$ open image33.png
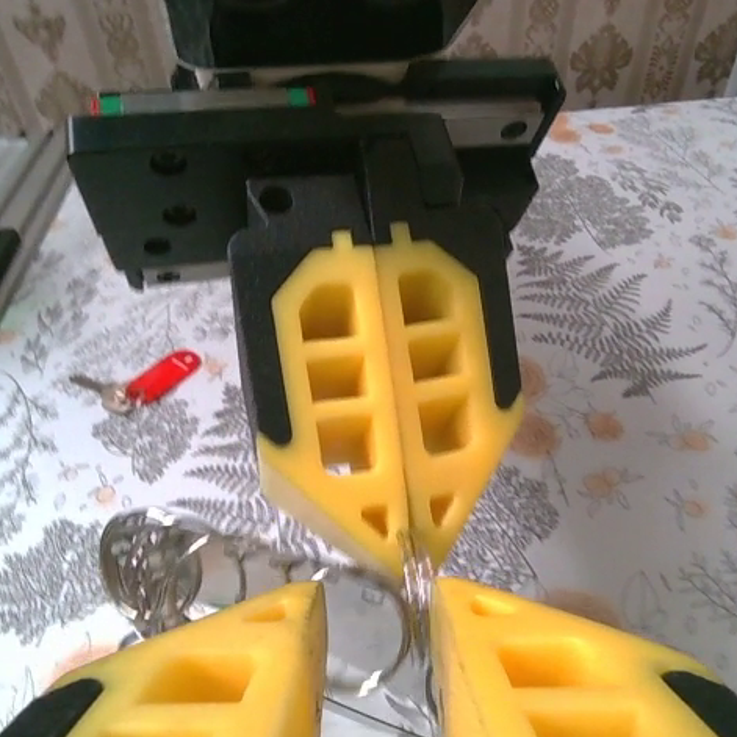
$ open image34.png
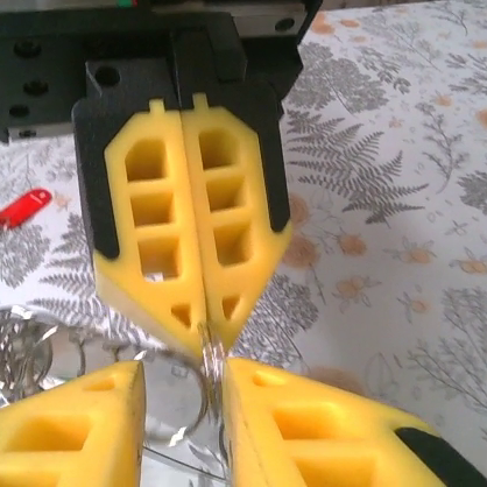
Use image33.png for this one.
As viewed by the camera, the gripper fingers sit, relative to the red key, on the right.
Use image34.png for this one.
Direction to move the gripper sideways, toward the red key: left.
